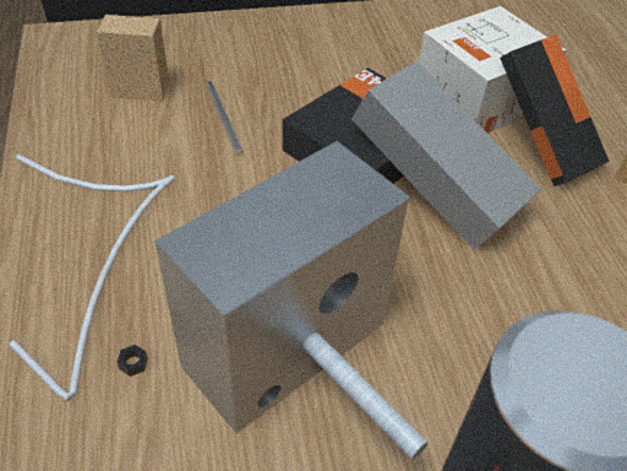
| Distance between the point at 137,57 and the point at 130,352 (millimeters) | 215 mm |
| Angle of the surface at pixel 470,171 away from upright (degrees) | 69° |
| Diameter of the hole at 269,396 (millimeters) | 14 mm |
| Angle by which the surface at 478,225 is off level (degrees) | 90° |
